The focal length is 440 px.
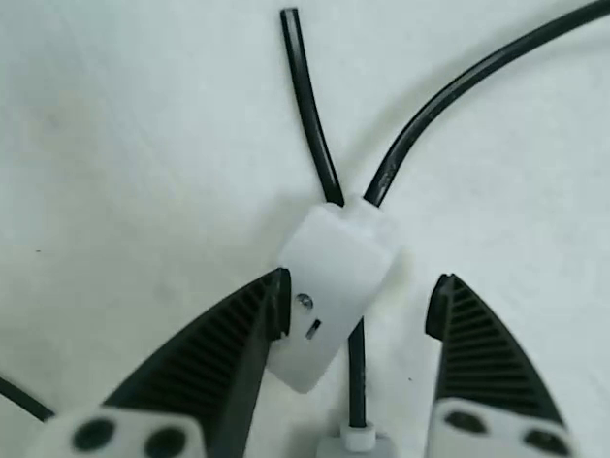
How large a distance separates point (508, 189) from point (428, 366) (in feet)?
0.214

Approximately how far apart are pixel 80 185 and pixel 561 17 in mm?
158

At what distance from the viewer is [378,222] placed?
0.135 meters

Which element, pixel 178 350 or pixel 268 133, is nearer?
pixel 178 350

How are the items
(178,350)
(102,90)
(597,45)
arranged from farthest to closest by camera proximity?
(102,90) → (597,45) → (178,350)

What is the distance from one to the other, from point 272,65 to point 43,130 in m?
0.081

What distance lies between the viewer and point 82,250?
0.518 feet

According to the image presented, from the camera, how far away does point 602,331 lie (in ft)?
0.462

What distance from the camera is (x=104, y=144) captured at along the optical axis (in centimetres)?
14.9

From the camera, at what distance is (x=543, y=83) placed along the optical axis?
0.128 m

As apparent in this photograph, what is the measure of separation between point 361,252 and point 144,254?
3.03 inches

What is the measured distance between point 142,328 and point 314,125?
0.314ft

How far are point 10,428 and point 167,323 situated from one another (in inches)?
3.01

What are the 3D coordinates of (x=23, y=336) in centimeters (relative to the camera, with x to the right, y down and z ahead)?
(-10.5, 4.0, 16.6)

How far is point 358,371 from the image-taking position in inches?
5.84

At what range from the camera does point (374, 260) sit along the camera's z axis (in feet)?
0.436

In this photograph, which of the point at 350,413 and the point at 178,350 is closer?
the point at 178,350

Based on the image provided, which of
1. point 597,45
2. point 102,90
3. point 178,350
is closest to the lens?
point 178,350

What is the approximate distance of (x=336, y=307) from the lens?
0.451ft

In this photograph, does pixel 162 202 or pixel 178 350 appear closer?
pixel 178 350

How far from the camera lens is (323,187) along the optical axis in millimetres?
140

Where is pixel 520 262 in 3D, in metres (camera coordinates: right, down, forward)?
(0.070, 0.011, 0.140)

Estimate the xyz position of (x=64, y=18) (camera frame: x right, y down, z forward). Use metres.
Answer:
(-0.077, -0.067, 0.142)
